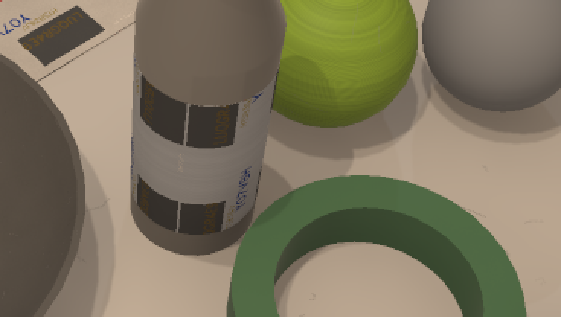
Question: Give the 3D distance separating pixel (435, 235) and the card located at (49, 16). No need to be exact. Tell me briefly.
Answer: I'd say 8 inches.

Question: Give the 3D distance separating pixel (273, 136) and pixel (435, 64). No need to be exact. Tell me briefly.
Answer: I'd say 3 inches.

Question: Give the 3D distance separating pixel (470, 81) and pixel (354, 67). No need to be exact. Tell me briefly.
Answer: I'd say 2 inches.

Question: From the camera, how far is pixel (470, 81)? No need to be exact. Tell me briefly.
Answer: It's roughly 19 inches from the lens.

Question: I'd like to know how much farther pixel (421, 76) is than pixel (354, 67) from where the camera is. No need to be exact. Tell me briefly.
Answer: Around 3 inches deeper.

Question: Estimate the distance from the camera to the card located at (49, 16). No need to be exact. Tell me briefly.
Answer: That's 21 inches.

